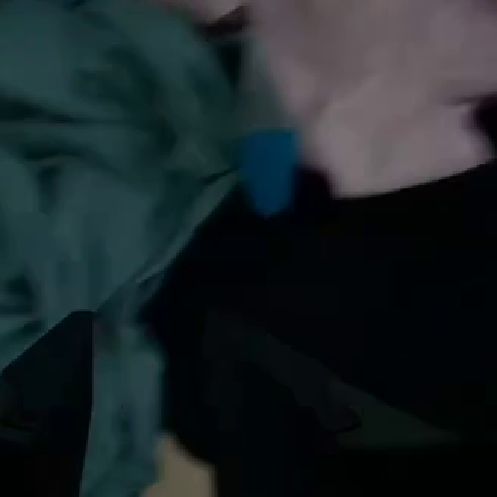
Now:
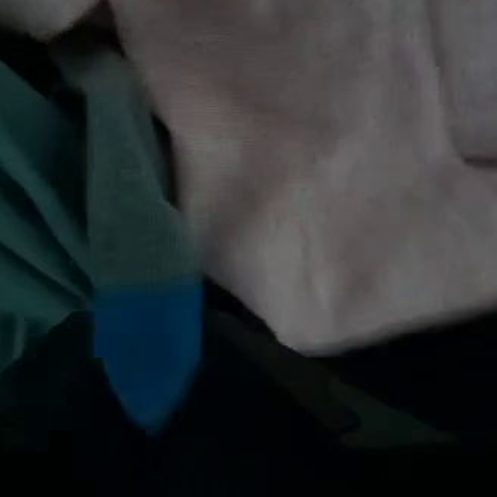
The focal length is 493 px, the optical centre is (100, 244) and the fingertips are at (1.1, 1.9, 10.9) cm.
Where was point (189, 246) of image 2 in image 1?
[289, 116]
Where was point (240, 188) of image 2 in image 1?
[311, 104]
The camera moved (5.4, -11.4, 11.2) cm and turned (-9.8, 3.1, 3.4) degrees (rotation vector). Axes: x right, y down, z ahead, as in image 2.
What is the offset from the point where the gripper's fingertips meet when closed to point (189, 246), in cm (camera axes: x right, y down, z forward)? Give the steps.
Same point in image 1: (289, 116)
Lens distortion: small
Without the rotation = (289, 116) rotated by (9.8, -3.1, -3.4) degrees = (259, 13)
Parallax in y = 13 − 246 = -233 px
Pixels from centre = 13 − 244 = -231 px
Depth = (focal length × move down − pixels from centre × move ahead) / parallax = (493 × (-11.4) − (-231) × 11.2) / (-233) = (-5620.2 − (-2587.2)) / (-233) = -3033 / (-233) = 13.0 cm
Right of the camera = (x − centre x) × depth / focal length = (189 − 100) × 13.0 / 493 = 2.3 cm
Down from the camera = (y − centre y) × depth / focal length = (246 − 244) × 13.0 / 493 = 0.1 cm
Offset = (right, down, depth) − fingertips = (2.3, 0.1, 13.0) − (1.1, 1.9, 10.9) = (1.2, -1.8, 2.1) cm
Would the fingertips close on that exact spot? no
